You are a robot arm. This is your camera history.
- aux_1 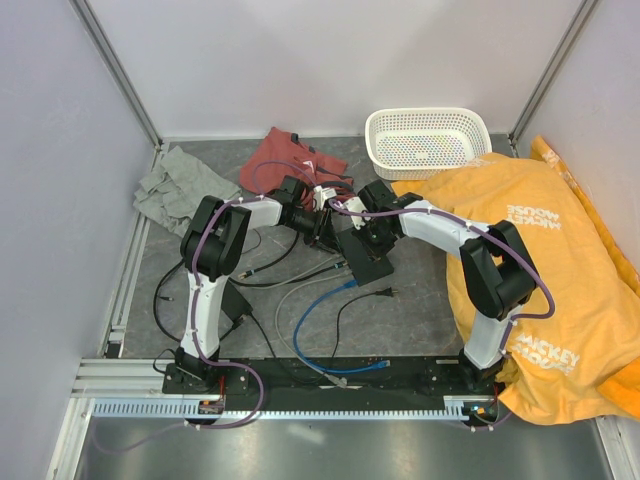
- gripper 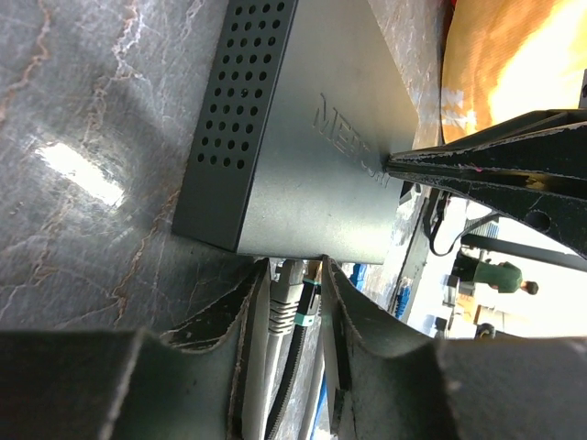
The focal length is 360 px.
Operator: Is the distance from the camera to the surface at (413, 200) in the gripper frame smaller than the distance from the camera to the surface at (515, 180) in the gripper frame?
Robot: no
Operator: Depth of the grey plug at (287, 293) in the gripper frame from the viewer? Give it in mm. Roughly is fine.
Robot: ~143 mm
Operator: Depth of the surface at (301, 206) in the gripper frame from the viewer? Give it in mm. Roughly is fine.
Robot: ~120 mm
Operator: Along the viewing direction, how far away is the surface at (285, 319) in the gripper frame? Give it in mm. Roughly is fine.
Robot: ~147 mm
